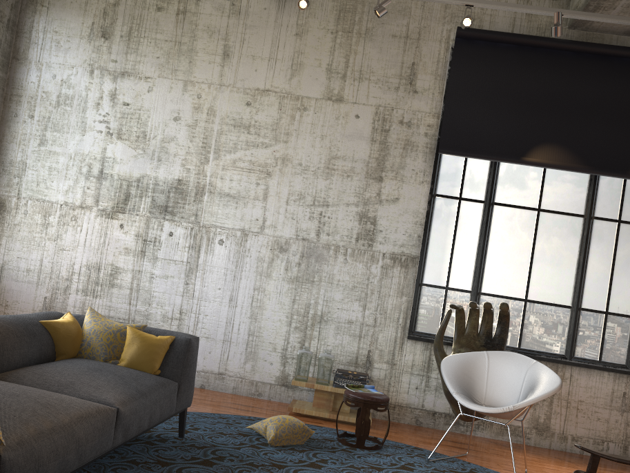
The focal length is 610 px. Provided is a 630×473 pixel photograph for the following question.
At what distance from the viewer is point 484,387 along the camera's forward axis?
557cm

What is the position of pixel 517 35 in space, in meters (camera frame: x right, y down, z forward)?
(2.24, -2.23, 6.90)

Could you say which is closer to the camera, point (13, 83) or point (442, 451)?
point (442, 451)

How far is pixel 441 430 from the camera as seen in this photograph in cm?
666

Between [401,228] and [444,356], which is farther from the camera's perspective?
[401,228]

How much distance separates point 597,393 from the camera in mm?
6601

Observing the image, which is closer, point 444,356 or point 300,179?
point 444,356

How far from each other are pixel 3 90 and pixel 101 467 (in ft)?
17.7

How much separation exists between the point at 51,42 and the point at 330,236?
4.11 metres

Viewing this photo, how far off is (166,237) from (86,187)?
114 centimetres

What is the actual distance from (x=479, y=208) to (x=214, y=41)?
12.0 ft

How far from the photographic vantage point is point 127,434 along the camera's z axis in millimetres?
3536

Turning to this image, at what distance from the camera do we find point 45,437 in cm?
270

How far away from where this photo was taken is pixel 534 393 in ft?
16.5

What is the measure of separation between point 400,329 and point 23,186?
4756 mm

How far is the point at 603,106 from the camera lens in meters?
6.88

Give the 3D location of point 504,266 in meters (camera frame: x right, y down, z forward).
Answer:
(2.14, 0.35, 6.92)

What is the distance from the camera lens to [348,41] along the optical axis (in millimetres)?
7202

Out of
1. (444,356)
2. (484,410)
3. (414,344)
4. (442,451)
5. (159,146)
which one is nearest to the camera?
(484,410)

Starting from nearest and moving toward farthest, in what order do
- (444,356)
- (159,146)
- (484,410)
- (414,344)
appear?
(484,410)
(444,356)
(414,344)
(159,146)

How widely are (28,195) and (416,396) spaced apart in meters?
5.11

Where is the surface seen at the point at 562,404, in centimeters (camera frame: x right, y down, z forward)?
(271, 184, 662)

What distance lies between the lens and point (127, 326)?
4445 mm
